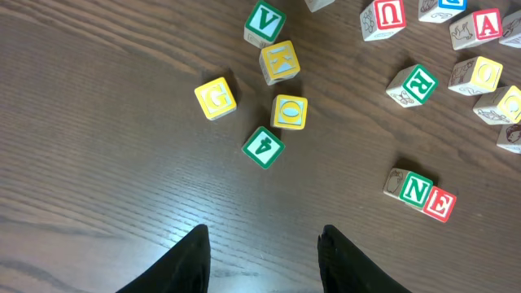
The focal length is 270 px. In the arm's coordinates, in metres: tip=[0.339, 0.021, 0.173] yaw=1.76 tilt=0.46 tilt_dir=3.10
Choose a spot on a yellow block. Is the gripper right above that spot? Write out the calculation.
Yellow block: pixel (214, 94)
Where the gripper would land: (240, 178)
Error right in the picture ≈ -0.026 m
Error up in the picture ≈ 0.080 m
Picture right, in the arm's axes = (cos(yaw), sin(yaw)) = (cos(1.76), sin(1.76)) = (-0.188, 0.982)
Picture up, in the arm's axes = (-sin(yaw), cos(yaw)) = (-0.982, -0.188)
Move = error right * picture right + error up * picture up = -0.026 * (-0.188, 0.982) + 0.080 * (-0.982, -0.188) = (-0.074, -0.041) m
New position = tip + move = (0.339, 0.021) + (-0.074, -0.041) = (0.265, -0.020) m
Distance to move = sqrt((-0.074)^2 + (-0.041)^2) = 0.085 m
Lined up (within 0.02 m)? 0.085 >= 0.02, so no
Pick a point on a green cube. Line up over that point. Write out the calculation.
Green cube: pixel (263, 147)
Where the gripper would land: (240, 178)
Error right in the picture ≈ 0.019 m
Error up in the picture ≈ 0.033 m
Picture right, in the arm's axes = (cos(yaw), sin(yaw)) = (cos(1.76), sin(1.76)) = (-0.188, 0.982)
Picture up, in the arm's axes = (-sin(yaw), cos(yaw)) = (-0.982, -0.188)
Move = error right * picture right + error up * picture up = 0.019 * (-0.188, 0.982) + 0.033 * (-0.982, -0.188) = (-0.036, 0.012) m
New position = tip + move = (0.339, 0.021) + (-0.036, 0.012) = (0.303, 0.033) m
Distance to move = sqrt((-0.036)^2 + 0.012^2) = 0.038 m
Lined up before moving (within 0.02 m)? 0.038 >= 0.02, so no
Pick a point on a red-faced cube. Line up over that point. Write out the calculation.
Red-faced cube: pixel (438, 207)
Where the gripper would land: (240, 178)
Error right in the picture ≈ 0.198 m
Error up in the picture ≈ -0.027 m
Picture right, in the arm's axes = (cos(yaw), sin(yaw)) = (cos(1.76), sin(1.76)) = (-0.188, 0.982)
Picture up, in the arm's axes = (-sin(yaw), cos(yaw)) = (-0.982, -0.188)
Move = error right * picture right + error up * picture up = 0.198 * (-0.188, 0.982) + (-0.027) * (-0.982, -0.188) = (-0.011, 0.200) m
New position = tip + move = (0.339, 0.021) + (-0.011, 0.200) = (0.328, 0.221) m
Distance to move = sqrt((-0.011)^2 + 0.200^2) = 0.200 m
Lined up before moving (within 0.02 m)? 0.200 >= 0.02, so no
